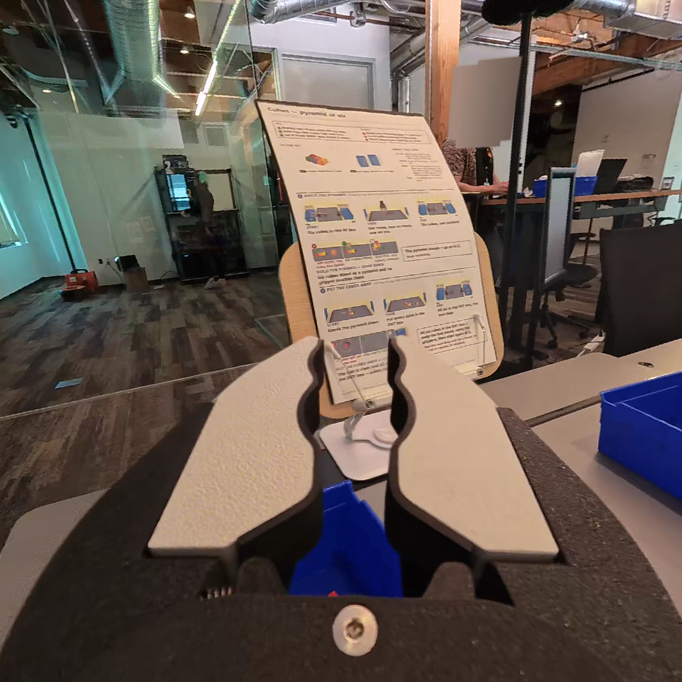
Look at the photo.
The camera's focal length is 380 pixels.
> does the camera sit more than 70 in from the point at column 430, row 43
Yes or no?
yes
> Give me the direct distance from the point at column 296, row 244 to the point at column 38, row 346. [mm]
4438 mm
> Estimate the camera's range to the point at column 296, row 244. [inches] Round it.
20 in
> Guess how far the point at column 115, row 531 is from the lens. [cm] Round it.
6 cm
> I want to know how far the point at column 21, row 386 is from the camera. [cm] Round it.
295 cm
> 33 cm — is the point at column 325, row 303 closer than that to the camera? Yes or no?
no
